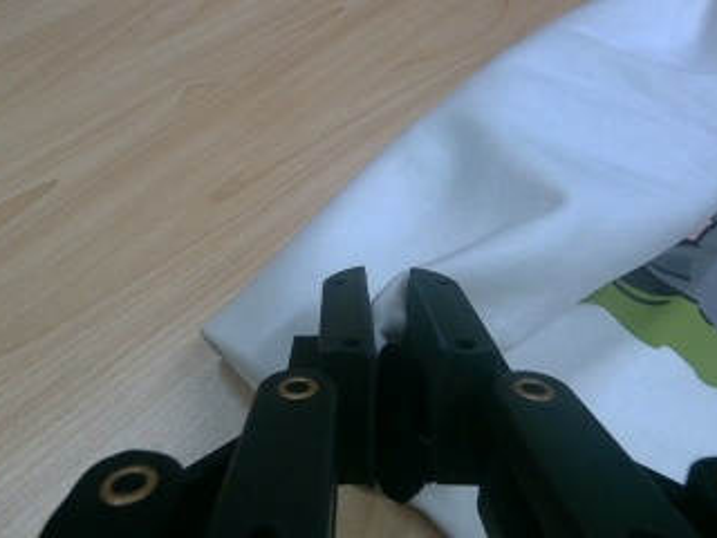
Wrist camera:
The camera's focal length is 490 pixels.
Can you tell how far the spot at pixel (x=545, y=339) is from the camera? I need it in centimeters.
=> about 14.7 cm
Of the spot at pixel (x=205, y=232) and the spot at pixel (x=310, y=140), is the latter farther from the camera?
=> yes
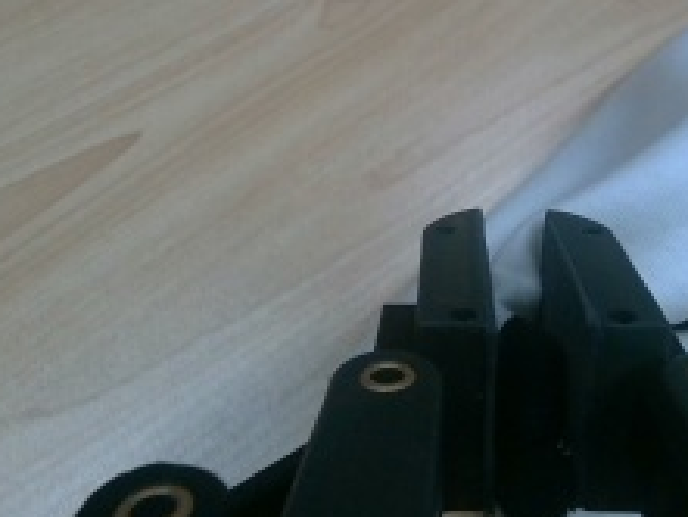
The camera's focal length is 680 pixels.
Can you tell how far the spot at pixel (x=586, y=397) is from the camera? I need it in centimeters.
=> about 7.2 cm
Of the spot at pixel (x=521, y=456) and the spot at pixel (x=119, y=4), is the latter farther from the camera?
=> yes
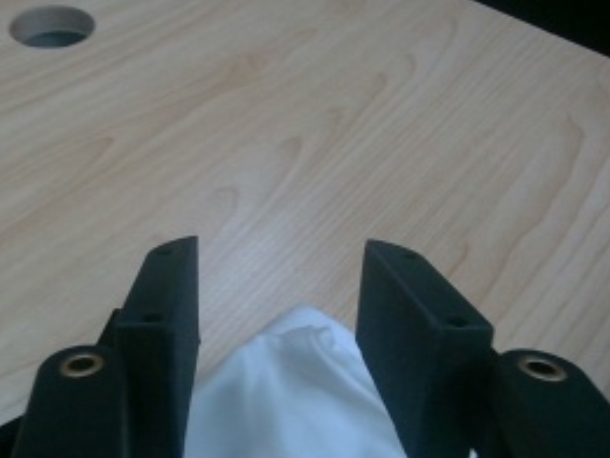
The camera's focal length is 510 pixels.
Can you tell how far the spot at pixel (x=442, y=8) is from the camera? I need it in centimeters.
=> about 37.8 cm
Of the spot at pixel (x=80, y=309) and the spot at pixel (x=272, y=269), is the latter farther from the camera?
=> yes
